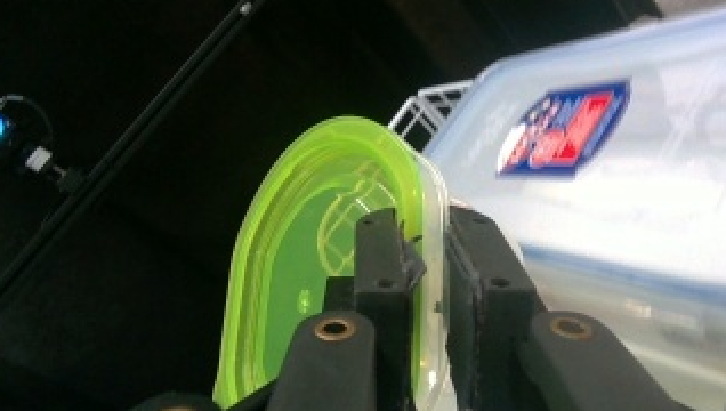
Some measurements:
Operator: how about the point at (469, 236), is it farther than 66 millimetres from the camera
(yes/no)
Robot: yes
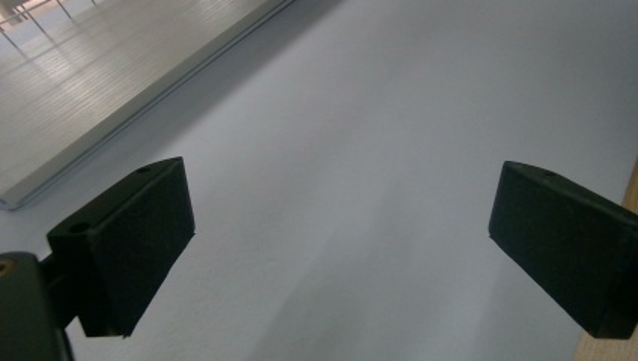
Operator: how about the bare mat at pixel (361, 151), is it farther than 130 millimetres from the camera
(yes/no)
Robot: yes
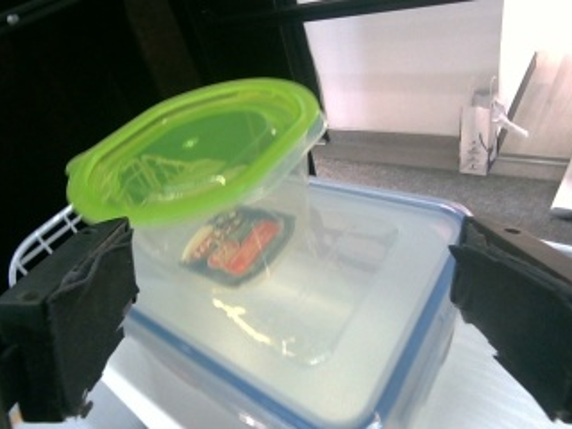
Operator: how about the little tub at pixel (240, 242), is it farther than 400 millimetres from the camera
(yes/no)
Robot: no
